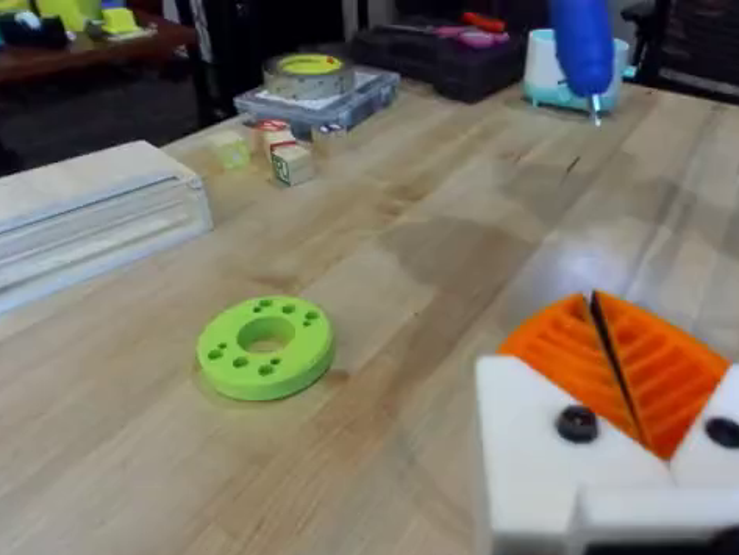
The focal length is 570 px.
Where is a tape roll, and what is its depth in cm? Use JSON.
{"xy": [303, 77], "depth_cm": 68.6}
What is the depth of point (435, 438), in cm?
35.0
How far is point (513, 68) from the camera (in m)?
0.858
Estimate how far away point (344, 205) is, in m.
0.571
